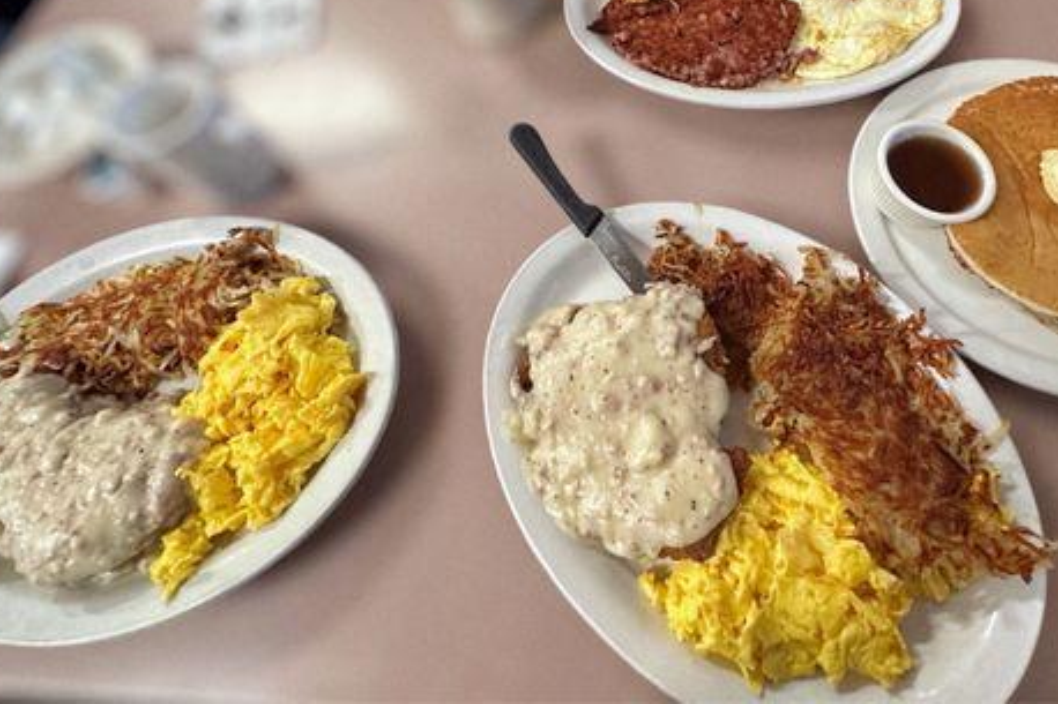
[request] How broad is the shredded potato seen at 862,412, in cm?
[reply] 9.1 cm
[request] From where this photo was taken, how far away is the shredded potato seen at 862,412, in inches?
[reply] 16.4 in
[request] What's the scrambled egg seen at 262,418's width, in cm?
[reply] 7.4 cm
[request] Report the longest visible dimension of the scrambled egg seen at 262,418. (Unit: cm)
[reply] 17.1 cm
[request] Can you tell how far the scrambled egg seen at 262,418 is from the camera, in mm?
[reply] 406 mm
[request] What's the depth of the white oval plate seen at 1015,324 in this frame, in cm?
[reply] 44.7 cm
